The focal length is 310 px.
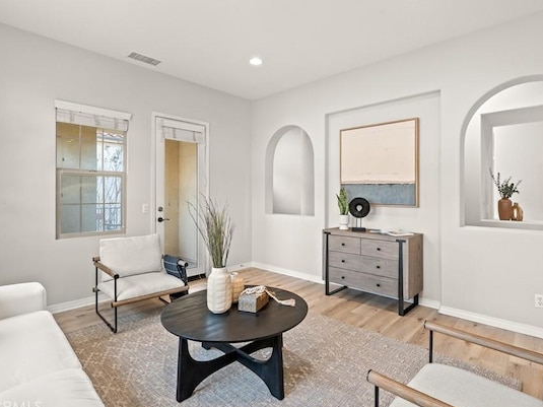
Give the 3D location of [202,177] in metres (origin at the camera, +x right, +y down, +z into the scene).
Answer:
(-1.05, -0.41, 4.82)

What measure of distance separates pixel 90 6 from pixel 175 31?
72cm

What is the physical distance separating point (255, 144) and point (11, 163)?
10.5 feet

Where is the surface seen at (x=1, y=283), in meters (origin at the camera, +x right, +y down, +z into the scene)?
(-2.62, 0.78, 3.19)

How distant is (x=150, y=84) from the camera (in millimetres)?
4176

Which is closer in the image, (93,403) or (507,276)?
(93,403)

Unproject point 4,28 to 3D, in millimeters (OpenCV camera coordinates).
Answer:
(-2599, -1709, 3168)

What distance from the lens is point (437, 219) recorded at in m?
3.37

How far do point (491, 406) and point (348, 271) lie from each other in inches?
95.8

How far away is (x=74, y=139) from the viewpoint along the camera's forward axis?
3639 mm

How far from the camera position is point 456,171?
3139mm

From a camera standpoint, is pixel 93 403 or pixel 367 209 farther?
pixel 367 209

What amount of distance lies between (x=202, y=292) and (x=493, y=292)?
2766 millimetres

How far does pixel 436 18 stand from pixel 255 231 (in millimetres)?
3914

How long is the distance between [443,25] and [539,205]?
121 inches

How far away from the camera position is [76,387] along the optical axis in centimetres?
146

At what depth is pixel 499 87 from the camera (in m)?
2.87

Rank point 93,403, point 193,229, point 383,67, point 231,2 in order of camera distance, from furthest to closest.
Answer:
point 193,229
point 383,67
point 231,2
point 93,403

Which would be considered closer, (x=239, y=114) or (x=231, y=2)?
(x=231, y=2)

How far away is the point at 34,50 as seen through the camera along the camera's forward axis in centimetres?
333

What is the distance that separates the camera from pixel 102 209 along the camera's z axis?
3.84 meters

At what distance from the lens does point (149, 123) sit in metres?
4.18

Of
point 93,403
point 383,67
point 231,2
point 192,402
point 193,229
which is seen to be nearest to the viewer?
point 93,403
